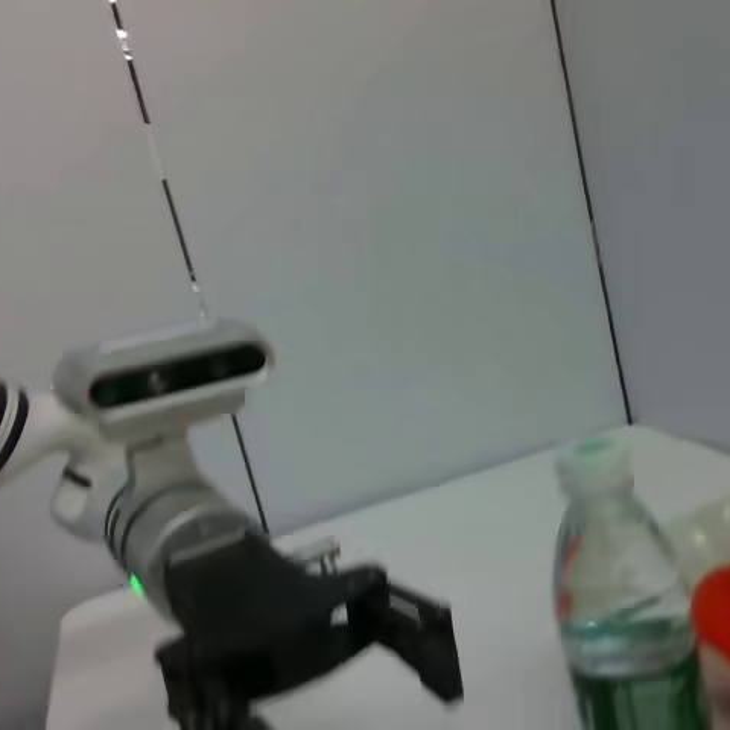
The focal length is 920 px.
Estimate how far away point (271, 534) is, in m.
0.91
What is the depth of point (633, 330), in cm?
94.7
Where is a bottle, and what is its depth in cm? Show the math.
Location: (619, 592)
Opposite edges: (555, 599), (681, 579)
Size in the image = √((681 - 555)² + (599 - 579)²) = 128 px
Actual size ≈ 5.5 cm
Distance = focal length × actual size / size in the image = 920 × 5.5 / 128 = 39.5 cm
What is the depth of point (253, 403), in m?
0.88
